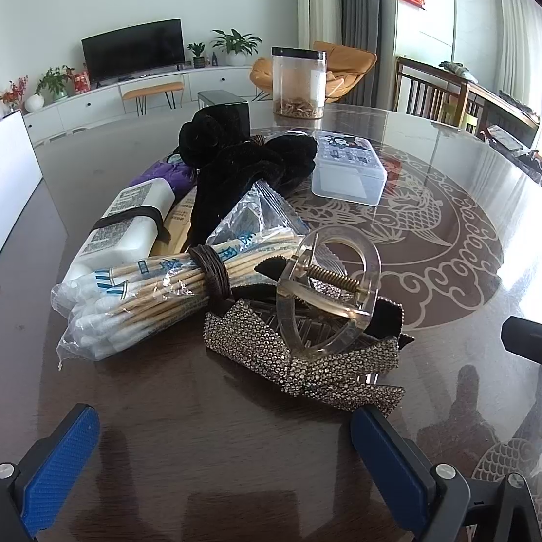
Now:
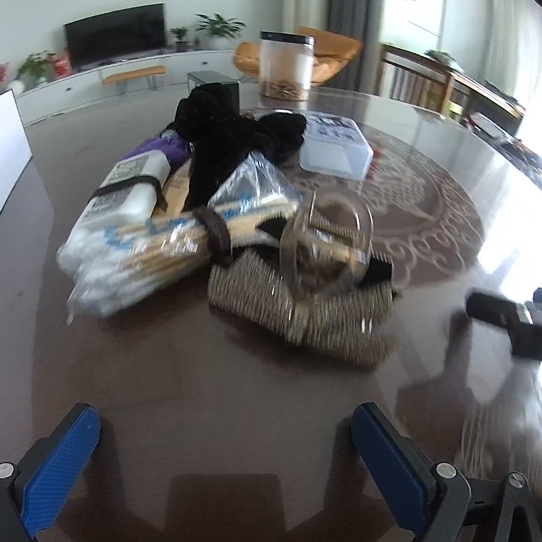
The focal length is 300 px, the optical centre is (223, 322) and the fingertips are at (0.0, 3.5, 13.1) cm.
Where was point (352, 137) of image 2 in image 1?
[366, 159]
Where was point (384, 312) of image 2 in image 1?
[390, 363]
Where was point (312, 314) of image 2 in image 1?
[310, 369]
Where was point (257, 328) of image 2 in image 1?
[255, 377]
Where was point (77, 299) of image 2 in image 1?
[67, 344]
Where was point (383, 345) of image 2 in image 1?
[388, 397]
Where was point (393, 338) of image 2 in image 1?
[399, 389]
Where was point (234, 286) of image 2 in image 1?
[230, 334]
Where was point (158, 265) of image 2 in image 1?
[151, 310]
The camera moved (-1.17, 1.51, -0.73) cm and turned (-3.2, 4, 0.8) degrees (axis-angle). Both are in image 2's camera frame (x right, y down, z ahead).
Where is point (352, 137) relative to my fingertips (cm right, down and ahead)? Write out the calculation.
Same point in image 1: (366, 159)
Lens distortion: too large to triangulate
Depth ≈ 22.4 cm
Right of the camera ≈ 12.2 cm
Down from the camera ≈ -17.5 cm
From the fingertips = (right, down, depth) − fingertips = (12.2, -17.5, 22.4) − (0.0, 3.5, 13.1) = (12.2, -21.0, 9.3) cm
If I closed now, would that point be between the fingertips? no
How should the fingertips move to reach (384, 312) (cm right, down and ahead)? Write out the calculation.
Same point in image 1: (390, 363)
Lens distortion: too large to triangulate
Depth ≈ 12.6 cm
Right of the camera ≈ 7.6 cm
Down from the camera ≈ -0.5 cm
From the fingertips = (right, down, depth) − fingertips = (7.6, -0.5, 12.6) − (0.0, 3.5, 13.1) = (7.6, -4.0, -0.5) cm
If I closed now, would that point be between the fingertips? no
